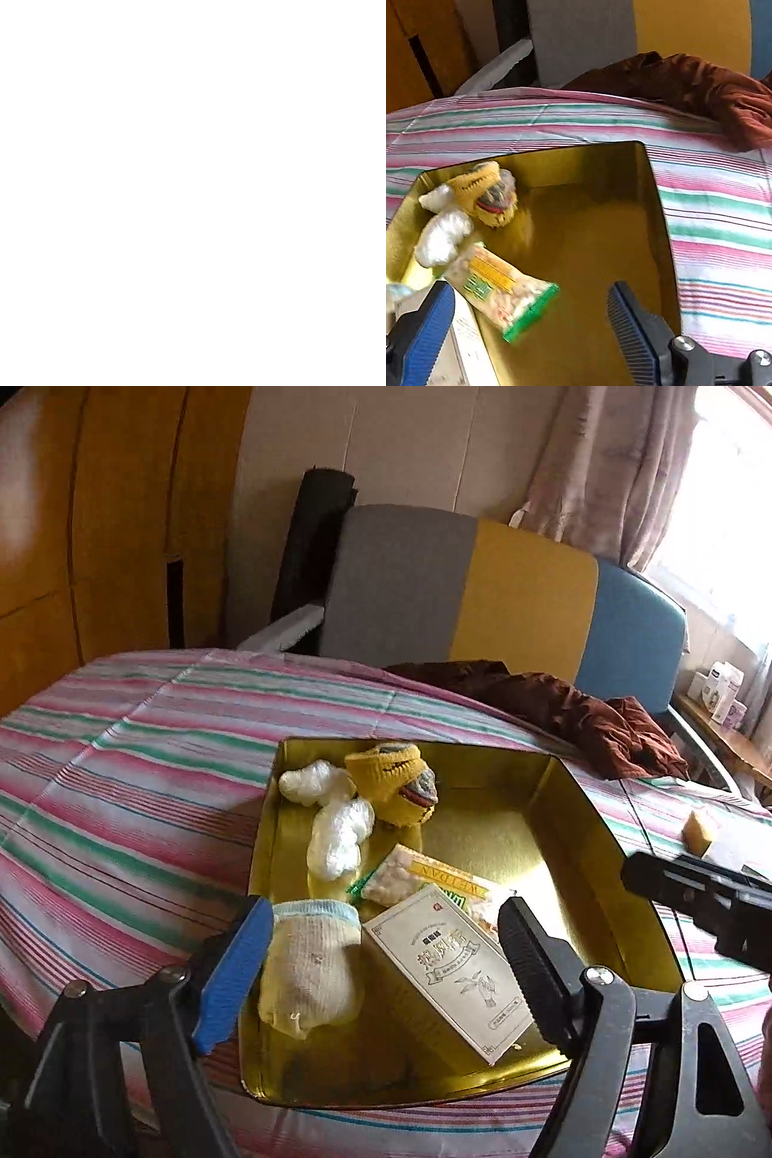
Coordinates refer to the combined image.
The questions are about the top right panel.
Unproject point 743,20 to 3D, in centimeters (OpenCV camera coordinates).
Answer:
(52.2, -51.8, 66.1)

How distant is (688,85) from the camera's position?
0.390 m

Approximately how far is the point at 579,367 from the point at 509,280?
0.093 meters

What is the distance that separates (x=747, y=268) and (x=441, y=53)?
136.8 centimetres

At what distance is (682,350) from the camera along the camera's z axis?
0.241 feet

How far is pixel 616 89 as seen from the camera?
54.3cm

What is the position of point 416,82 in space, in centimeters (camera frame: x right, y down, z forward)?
(-65.8, -47.7, 100.5)

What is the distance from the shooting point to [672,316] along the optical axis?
176mm

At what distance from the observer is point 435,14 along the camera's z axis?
3.359 feet

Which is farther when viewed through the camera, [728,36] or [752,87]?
[728,36]

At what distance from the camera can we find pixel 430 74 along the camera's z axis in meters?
1.058

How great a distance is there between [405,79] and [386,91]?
10.9 centimetres

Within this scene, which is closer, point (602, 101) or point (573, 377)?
point (573, 377)

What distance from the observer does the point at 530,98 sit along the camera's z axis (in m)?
0.527

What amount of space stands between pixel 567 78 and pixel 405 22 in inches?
28.48

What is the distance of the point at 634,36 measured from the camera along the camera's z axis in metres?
0.821

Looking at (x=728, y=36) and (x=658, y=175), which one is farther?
(x=728, y=36)
